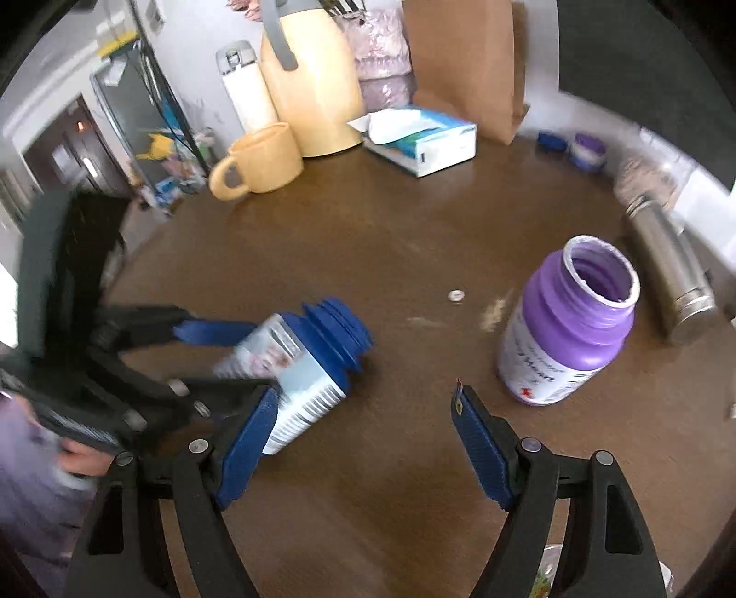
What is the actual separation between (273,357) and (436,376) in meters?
0.105

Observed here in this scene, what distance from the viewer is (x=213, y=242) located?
316 mm

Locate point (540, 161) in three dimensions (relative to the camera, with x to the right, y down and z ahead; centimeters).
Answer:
(24.3, -20.5, 29.4)

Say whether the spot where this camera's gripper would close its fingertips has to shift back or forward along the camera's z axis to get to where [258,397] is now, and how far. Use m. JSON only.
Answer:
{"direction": "back", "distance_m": 0.029}

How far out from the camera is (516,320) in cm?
13.3

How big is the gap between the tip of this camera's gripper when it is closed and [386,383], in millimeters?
58

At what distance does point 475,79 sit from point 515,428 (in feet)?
1.323

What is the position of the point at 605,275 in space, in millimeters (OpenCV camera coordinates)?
(117, -17, 99)

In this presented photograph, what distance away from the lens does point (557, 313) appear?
9.9 cm

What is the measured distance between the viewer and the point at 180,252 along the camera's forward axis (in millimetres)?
325

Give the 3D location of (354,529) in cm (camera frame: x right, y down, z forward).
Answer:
(-0.6, 13.4, 13.4)

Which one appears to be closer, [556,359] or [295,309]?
[556,359]

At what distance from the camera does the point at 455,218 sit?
10.11 inches

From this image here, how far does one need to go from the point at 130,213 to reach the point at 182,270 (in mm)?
3796

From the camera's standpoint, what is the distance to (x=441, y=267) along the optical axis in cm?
22.8

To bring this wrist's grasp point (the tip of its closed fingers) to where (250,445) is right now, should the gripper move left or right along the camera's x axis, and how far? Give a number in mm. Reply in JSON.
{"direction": "left", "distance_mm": 40}

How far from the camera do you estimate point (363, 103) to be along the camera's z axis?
35.5 centimetres

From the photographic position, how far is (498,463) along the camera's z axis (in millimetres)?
67

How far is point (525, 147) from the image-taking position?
0.317m

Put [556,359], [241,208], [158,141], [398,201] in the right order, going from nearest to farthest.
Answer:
[556,359] → [398,201] → [241,208] → [158,141]

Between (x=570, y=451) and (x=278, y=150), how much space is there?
44.0 cm

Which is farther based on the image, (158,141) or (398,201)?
(158,141)

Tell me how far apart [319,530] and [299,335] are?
0.413ft

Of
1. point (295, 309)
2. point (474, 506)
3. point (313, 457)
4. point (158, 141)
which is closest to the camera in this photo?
point (474, 506)

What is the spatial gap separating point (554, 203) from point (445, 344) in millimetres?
219

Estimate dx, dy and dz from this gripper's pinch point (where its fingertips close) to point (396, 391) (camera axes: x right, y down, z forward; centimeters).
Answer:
(2.0, 1.7, 5.1)

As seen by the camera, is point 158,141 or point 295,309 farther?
point 158,141
